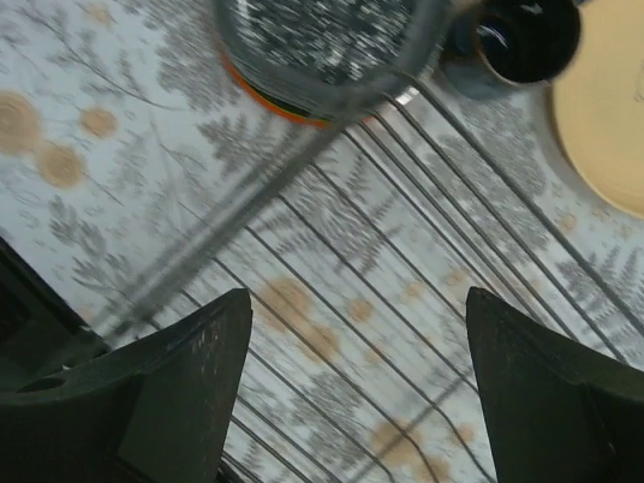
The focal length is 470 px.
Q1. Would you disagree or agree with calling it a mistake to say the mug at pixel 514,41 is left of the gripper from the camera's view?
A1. agree

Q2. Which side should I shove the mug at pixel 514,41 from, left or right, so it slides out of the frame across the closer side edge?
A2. left

